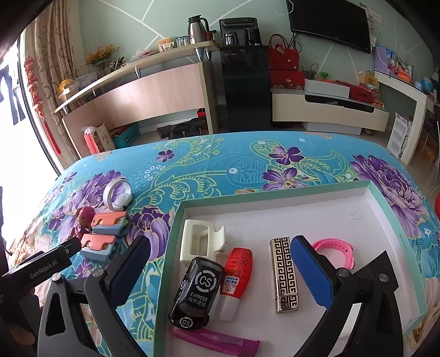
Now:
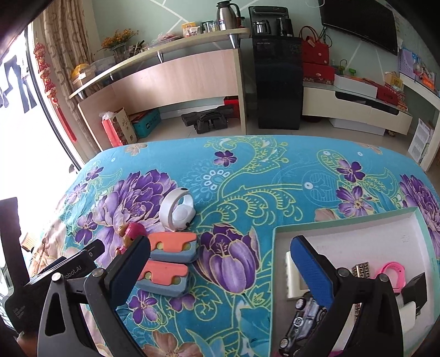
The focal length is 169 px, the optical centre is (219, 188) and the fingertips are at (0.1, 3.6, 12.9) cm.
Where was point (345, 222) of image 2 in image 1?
[257, 197]
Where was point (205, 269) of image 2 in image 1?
[130, 241]
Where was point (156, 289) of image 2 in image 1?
[91, 254]
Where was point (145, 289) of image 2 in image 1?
[86, 256]
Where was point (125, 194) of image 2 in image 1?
[88, 190]
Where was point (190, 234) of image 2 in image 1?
[122, 212]
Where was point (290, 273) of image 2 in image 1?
[183, 240]
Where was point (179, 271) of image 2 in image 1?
[108, 239]
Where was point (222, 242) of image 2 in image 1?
[147, 220]
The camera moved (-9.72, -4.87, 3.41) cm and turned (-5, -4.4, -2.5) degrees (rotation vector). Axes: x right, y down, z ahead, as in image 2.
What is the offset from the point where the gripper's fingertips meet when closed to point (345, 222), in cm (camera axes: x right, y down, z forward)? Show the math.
Same point in image 1: (257, 197)
Lens distortion: too large to triangulate
Estimated depth ≈ 17.0 cm
Right of the camera ≈ 16.3 cm
Down from the camera ≈ 4.4 cm
From the fingertips = (right, down, depth) − fingertips = (16.3, 4.4, 17.0) − (0.1, 3.6, 12.9) = (16.2, 0.8, 4.1) cm
Between the fingers? no
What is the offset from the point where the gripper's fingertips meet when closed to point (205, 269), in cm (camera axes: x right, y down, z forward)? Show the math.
Same point in image 1: (130, 241)
Lens distortion: too large to triangulate
Estimated depth ≈ 19.3 cm
Right of the camera ≈ -1.7 cm
Down from the camera ≈ 10.1 cm
From the fingertips = (right, down, depth) − fingertips = (-1.7, 10.1, 19.3) − (0.1, 3.6, 12.9) = (-1.8, 6.5, 6.4) cm
Between the fingers? no
